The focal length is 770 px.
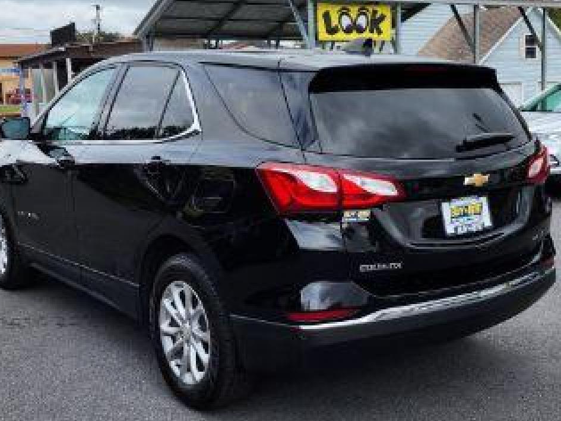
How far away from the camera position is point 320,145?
312 cm

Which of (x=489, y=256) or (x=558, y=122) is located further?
(x=558, y=122)

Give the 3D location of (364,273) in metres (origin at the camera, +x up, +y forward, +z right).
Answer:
(-0.25, 3.08, 0.34)

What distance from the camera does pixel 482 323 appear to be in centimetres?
341

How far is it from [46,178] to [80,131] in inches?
18.1

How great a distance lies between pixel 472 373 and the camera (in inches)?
156

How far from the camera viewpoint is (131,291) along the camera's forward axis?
4.09 meters

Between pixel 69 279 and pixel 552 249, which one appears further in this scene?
pixel 69 279

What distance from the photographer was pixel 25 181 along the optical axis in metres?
5.28

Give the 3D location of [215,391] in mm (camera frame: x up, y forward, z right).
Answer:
(-808, 3485, -289)

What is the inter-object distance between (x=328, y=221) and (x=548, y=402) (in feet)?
4.78

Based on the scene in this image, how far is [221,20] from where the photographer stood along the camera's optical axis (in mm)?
22220

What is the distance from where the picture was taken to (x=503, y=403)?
3572 millimetres

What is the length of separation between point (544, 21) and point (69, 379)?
17.3 m

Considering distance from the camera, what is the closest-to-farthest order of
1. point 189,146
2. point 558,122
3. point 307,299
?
1. point 307,299
2. point 189,146
3. point 558,122

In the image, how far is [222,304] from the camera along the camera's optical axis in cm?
333

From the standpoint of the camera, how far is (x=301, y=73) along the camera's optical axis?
3315 mm

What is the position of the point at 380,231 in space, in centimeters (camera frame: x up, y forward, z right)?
(-9, 309, 40)

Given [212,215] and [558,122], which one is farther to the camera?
[558,122]

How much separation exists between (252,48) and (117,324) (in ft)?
6.70

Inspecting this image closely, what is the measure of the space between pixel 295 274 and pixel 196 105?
3.56 ft

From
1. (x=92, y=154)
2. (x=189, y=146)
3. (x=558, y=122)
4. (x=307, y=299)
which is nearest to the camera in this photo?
(x=307, y=299)

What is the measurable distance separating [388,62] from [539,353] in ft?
6.12
